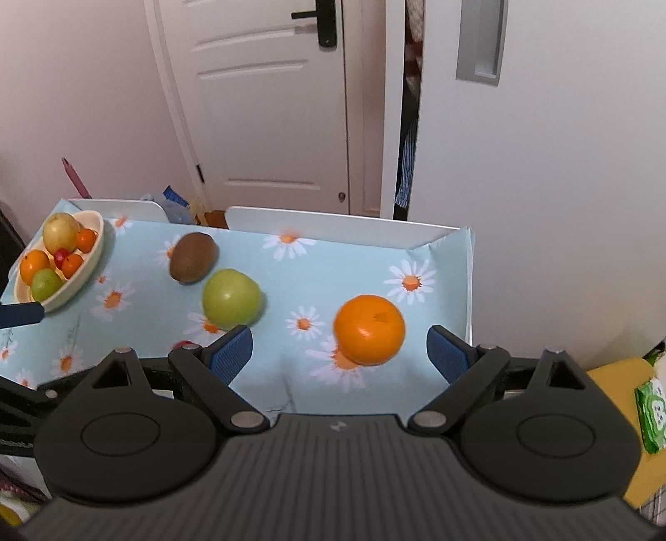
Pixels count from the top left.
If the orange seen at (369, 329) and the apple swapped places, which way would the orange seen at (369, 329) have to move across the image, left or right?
Left.
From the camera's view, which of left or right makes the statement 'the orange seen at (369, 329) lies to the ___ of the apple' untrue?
Left.
